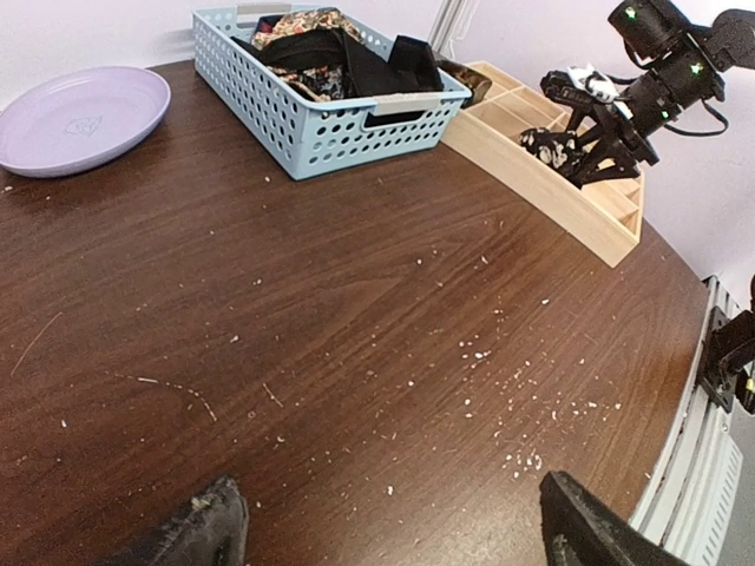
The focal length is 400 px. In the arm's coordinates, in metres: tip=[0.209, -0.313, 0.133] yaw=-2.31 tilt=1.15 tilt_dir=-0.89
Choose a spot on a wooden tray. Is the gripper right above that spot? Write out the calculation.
Wooden tray: at (602, 215)
Going straight down, the gripper lands at: (322, 531)
Error right in the picture: about 0.265 m
Error up in the picture: about 0.300 m
Picture right, in the arm's axes = (cos(yaw), sin(yaw)) = (cos(-2.31), sin(-2.31)) = (-0.674, -0.739)
Picture up, in the arm's axes = (-sin(yaw), cos(yaw)) = (0.739, -0.674)
Move = error right * picture right + error up * picture up = 0.265 * (-0.674, -0.739) + 0.300 * (0.739, -0.674) = (0.043, -0.398) m
Target = tip + move = (0.209, -0.313) + (0.043, -0.398) = (0.252, -0.711) m
Distance to move = sqrt(0.043^2 + (-0.398)^2) = 0.400 m
Lined up (within 0.02 m)? 0.400 >= 0.02, so no
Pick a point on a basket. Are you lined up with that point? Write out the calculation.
Basket: at (315, 138)
Going straight down, the gripper lands at: (322, 531)
Error right in the picture: about -0.046 m
Error up in the picture: about 0.270 m
Picture right, in the arm's axes = (cos(yaw), sin(yaw)) = (cos(-2.31), sin(-2.31)) = (-0.674, -0.739)
Picture up, in the arm's axes = (-sin(yaw), cos(yaw)) = (0.739, -0.674)
Move = error right * picture right + error up * picture up = -0.046 * (-0.674, -0.739) + 0.270 * (0.739, -0.674) = (0.231, -0.148) m
Target = tip + move = (0.209, -0.313) + (0.231, -0.148) = (0.440, -0.461) m
Distance to move = sqrt(0.231^2 + (-0.148)^2) = 0.274 m
Lined up (within 0.02 m)? 0.274 >= 0.02, so no
